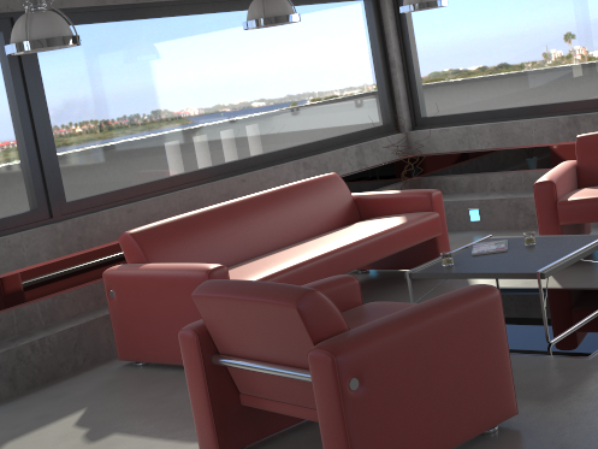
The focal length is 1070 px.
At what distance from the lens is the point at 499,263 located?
254 inches

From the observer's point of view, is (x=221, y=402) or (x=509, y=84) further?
(x=509, y=84)

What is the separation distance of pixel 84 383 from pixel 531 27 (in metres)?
5.34

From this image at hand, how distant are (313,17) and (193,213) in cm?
313

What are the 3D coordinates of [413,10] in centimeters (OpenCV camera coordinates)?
(89, -167, 825)

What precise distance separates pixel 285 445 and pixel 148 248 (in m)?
2.42

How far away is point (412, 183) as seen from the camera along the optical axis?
10.9 metres

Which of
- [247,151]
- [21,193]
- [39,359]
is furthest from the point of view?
[247,151]

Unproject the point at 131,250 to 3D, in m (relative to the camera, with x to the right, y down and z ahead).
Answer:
(-1.11, 0.17, 7.26)

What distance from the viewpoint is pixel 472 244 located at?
23.4 ft

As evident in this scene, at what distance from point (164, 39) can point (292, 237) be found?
1.96 meters

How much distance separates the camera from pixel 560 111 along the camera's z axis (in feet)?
32.0

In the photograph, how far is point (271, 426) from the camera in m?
5.27

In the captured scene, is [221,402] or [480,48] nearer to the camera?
[221,402]

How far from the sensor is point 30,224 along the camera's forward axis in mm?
7632

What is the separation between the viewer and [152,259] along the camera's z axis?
23.7 feet

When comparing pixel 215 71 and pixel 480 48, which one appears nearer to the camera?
pixel 215 71

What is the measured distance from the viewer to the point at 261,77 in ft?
31.1

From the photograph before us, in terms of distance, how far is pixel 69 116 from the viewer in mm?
7982

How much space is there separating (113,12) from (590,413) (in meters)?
5.01

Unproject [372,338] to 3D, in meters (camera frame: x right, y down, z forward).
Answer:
(0.30, 0.47, 4.36)

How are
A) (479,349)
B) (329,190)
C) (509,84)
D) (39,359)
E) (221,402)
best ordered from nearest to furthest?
(479,349) < (221,402) < (39,359) < (329,190) < (509,84)

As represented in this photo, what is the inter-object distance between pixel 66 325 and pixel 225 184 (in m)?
2.02
